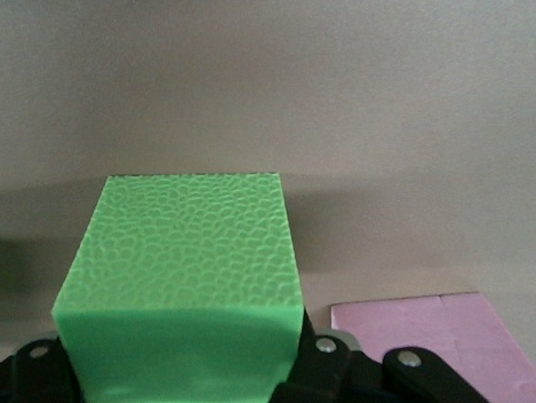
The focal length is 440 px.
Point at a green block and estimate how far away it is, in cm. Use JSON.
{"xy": [180, 303], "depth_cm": 10.7}
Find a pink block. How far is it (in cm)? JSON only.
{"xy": [458, 326], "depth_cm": 17.0}
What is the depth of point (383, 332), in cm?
17.3
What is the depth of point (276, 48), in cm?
13.5
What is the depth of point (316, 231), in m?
0.167
